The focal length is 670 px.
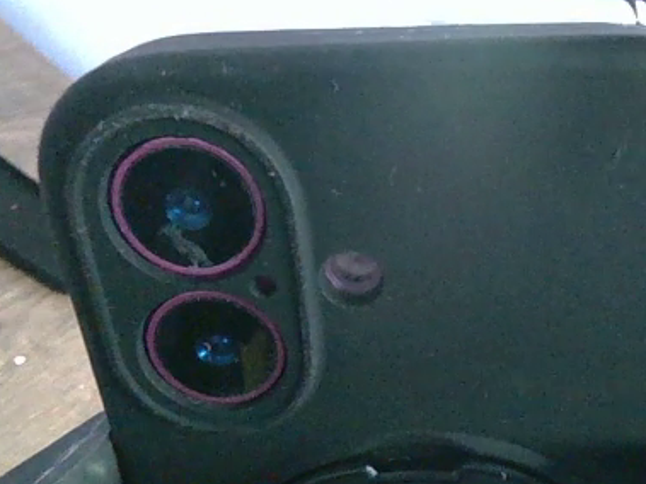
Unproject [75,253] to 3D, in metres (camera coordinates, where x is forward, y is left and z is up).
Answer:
(0.072, 0.025, -0.001)

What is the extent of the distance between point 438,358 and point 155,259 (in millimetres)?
31

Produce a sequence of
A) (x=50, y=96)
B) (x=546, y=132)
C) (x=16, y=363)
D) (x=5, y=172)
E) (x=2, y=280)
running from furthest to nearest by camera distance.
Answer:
1. (x=50, y=96)
2. (x=5, y=172)
3. (x=2, y=280)
4. (x=16, y=363)
5. (x=546, y=132)

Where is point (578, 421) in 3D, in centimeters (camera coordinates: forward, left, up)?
(7.2, -2.8, -2.0)

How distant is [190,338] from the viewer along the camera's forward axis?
0.074 m

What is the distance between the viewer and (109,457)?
0.284ft

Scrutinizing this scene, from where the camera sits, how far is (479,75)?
2.26 inches

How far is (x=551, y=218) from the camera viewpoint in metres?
0.062

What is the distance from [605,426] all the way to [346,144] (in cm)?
4.2

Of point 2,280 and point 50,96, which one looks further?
point 50,96

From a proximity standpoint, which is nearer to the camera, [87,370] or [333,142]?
[333,142]

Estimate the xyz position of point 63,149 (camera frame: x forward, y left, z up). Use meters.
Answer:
(0.067, 0.025, 0.009)

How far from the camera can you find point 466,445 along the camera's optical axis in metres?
0.075

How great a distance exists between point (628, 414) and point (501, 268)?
0.92 inches

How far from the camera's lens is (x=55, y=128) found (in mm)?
67

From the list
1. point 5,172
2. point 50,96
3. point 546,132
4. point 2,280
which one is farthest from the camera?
point 50,96

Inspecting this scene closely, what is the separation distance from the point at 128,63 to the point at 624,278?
0.052 m

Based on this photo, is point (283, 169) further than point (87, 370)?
No

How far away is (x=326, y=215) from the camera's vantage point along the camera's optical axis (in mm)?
65

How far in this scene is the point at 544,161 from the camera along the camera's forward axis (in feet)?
0.196

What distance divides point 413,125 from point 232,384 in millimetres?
35

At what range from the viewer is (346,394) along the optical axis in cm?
7.4

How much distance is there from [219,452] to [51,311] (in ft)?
1.375
